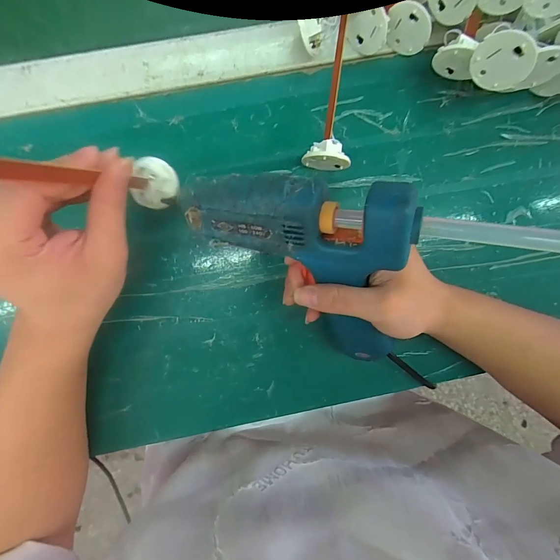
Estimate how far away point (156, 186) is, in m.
0.25
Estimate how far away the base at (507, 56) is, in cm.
23.0
